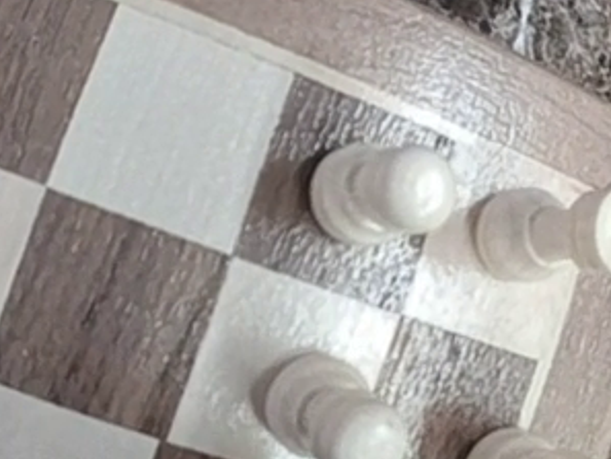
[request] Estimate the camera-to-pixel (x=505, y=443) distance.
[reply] 0.115 meters.
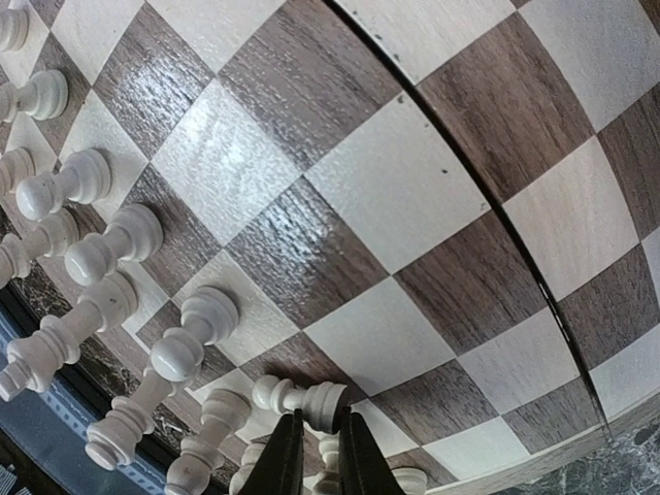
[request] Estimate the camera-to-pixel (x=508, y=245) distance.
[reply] 0.071 meters.
